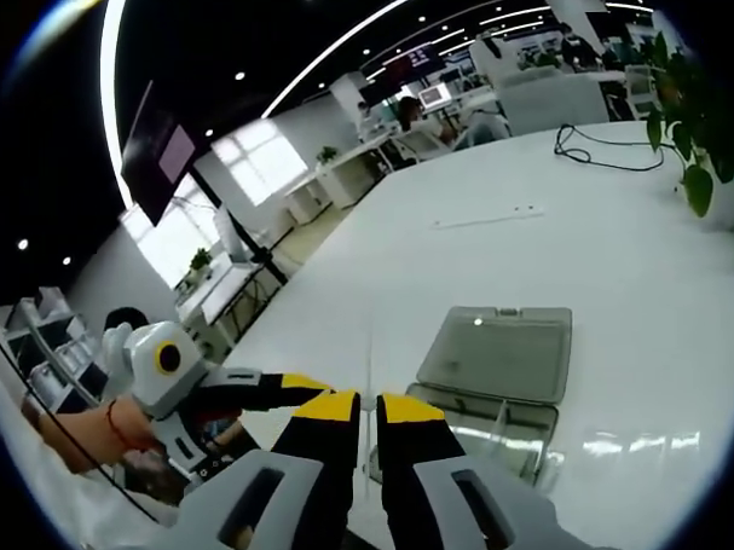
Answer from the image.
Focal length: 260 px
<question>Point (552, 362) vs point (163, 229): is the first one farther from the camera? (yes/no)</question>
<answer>no</answer>
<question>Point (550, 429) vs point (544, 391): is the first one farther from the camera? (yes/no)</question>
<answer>no</answer>
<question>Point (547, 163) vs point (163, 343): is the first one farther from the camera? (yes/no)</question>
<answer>yes</answer>
